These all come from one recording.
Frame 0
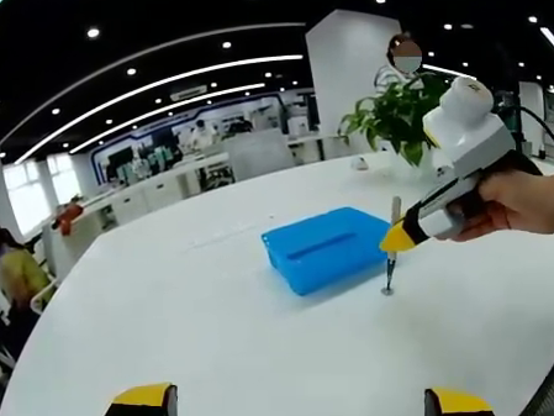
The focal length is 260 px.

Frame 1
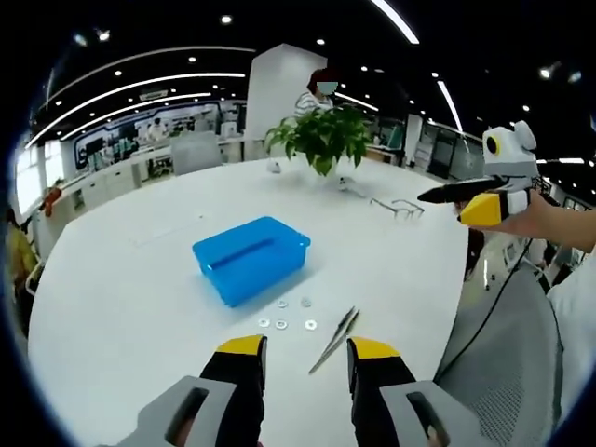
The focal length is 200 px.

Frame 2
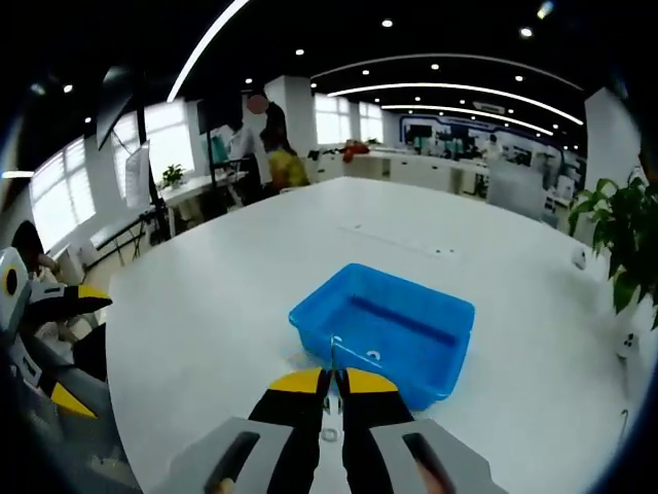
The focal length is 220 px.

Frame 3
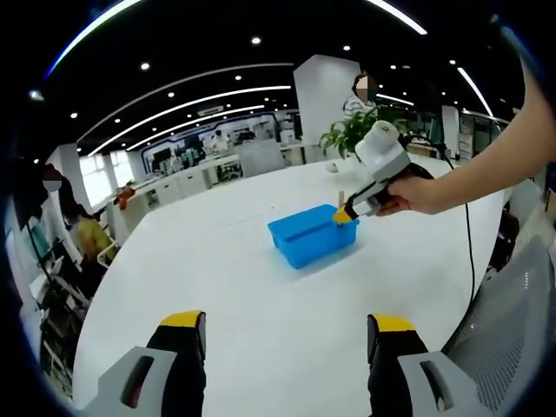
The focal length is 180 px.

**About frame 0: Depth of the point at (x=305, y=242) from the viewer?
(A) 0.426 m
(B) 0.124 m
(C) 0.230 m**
A

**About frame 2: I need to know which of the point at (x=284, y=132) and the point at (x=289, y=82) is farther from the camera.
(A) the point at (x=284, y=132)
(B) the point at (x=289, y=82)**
B

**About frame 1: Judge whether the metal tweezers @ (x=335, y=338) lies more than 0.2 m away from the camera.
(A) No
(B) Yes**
B

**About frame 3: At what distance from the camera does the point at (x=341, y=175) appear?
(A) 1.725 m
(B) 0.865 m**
B

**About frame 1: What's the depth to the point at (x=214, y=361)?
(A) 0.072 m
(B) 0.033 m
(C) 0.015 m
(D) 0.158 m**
A

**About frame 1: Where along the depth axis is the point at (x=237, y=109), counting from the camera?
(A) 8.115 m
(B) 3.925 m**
B

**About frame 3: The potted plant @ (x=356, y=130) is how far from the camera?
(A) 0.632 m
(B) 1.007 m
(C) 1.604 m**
A

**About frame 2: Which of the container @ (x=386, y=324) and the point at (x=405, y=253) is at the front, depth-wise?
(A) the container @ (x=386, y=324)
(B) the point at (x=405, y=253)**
A

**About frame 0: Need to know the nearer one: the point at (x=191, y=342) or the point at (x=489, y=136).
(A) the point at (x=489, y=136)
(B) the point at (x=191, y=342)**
A

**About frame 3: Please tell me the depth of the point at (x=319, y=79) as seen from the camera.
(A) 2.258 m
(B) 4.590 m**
A

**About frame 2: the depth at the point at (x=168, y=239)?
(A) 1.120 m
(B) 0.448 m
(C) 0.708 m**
C

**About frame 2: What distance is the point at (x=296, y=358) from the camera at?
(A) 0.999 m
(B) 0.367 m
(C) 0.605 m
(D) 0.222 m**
D

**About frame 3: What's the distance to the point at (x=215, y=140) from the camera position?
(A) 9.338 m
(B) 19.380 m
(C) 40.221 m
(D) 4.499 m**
D

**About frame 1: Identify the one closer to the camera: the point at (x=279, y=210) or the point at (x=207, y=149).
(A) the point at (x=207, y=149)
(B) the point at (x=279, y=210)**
B

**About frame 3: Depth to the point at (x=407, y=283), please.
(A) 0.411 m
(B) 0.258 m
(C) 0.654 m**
B

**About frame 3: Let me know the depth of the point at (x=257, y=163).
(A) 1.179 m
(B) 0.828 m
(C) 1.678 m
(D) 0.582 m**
C

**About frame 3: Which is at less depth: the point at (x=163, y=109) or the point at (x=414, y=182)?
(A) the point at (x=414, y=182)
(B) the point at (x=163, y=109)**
A

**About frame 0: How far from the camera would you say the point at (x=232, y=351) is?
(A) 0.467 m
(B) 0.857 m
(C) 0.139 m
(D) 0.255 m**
D

